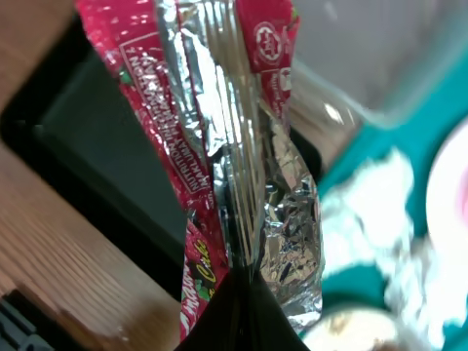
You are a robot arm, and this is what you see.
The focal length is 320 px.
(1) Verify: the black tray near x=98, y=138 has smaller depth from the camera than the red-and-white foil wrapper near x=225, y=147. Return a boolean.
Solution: False
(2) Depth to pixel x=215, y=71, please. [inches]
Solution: 3.0 in
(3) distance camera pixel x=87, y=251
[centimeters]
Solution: 34.0 cm
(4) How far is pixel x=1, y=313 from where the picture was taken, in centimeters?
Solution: 34.2 cm
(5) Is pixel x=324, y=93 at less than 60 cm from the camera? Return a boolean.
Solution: True
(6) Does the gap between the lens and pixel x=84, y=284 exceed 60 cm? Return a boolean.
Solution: False
